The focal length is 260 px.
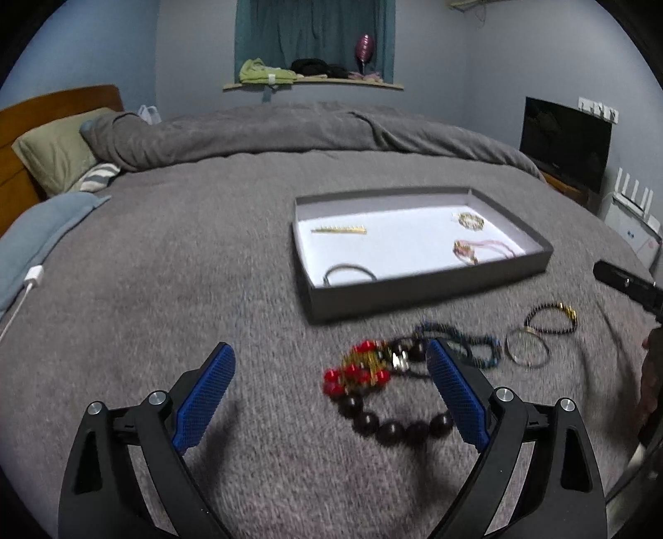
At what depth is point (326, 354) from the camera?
0.567 feet

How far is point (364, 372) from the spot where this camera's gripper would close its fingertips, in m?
0.031

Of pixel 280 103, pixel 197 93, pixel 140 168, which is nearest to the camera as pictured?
pixel 140 168

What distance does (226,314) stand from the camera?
7.92 inches

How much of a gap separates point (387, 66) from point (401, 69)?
0.443 feet

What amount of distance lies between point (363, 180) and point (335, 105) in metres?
0.889

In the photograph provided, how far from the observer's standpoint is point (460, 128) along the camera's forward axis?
760mm

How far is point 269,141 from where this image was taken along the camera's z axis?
68.7cm

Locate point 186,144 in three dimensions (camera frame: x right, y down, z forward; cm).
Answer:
(-47.9, -43.2, 66.7)

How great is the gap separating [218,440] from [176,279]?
0.184 metres

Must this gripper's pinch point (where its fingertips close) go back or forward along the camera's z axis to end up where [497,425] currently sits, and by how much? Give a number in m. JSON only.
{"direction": "back", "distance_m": 0.076}

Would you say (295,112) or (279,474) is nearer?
(279,474)

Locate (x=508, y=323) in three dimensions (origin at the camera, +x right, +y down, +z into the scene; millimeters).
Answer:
(155, 43, 182)

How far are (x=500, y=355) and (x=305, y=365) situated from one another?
5.81 inches

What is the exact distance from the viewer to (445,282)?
0.200 metres

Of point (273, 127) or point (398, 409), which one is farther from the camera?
point (273, 127)

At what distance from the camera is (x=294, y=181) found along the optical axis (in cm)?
47.4

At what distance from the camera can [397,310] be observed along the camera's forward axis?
204mm

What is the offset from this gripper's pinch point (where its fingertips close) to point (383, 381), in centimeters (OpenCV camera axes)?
(3.1, 2.9, 1.1)

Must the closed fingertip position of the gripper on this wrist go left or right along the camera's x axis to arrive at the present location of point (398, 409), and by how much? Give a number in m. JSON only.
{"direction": "right", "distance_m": 0.041}

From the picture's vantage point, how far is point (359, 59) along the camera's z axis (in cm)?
203.2

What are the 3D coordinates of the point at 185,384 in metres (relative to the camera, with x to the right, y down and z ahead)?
(-0.053, 0.040, 0.075)

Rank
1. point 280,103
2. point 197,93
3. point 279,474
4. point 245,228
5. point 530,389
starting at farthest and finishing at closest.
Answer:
point 197,93
point 280,103
point 245,228
point 530,389
point 279,474

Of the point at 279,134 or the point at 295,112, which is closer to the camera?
the point at 279,134

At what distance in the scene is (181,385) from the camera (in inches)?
2.93

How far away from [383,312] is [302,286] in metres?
0.077

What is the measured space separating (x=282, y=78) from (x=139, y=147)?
5.209 feet
